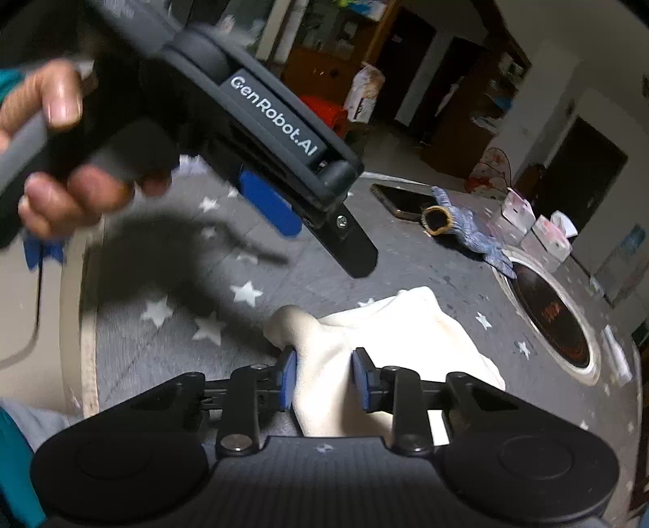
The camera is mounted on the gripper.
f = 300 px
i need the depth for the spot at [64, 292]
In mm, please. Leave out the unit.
148
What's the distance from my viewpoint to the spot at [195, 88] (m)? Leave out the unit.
0.07
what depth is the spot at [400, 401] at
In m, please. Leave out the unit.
0.07
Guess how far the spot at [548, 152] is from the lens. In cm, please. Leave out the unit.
327
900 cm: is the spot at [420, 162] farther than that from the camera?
No.
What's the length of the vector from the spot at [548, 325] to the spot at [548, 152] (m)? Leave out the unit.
4.63
